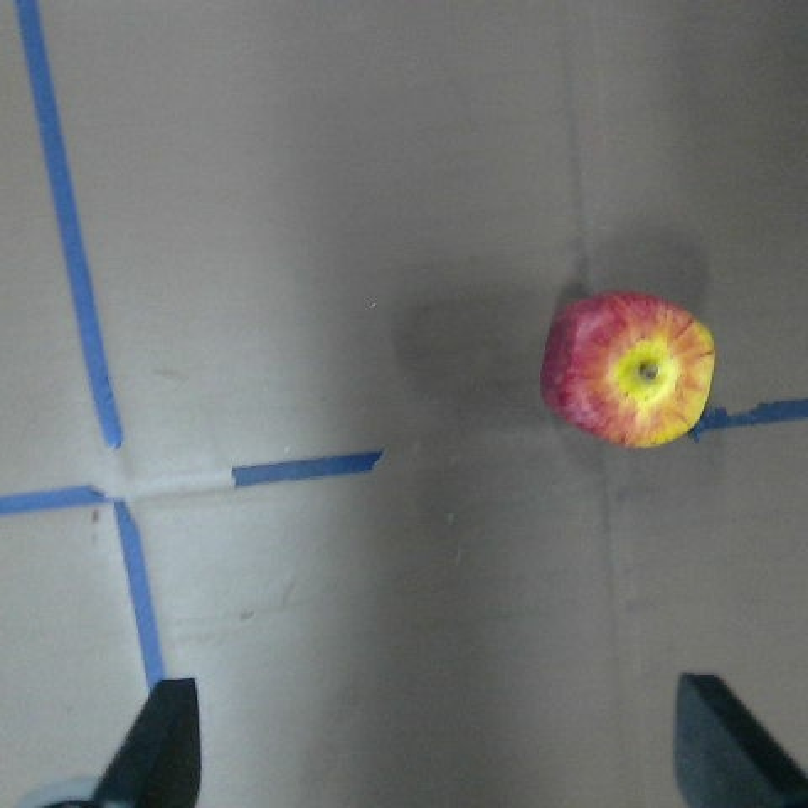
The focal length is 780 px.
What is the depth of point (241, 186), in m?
0.358
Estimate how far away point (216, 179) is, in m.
0.358
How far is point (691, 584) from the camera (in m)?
0.391
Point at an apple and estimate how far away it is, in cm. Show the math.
Pixel: (630, 361)
Opposite edges: (545, 350), (710, 386)
Span in pixels = sqrt((710 - 545)^2 + (386 - 350)^2) = 169 px
True span ≈ 6.9 cm
Distance = focal length * true span / span in pixels = 780 * 6.9 / 169 = 31.8 cm
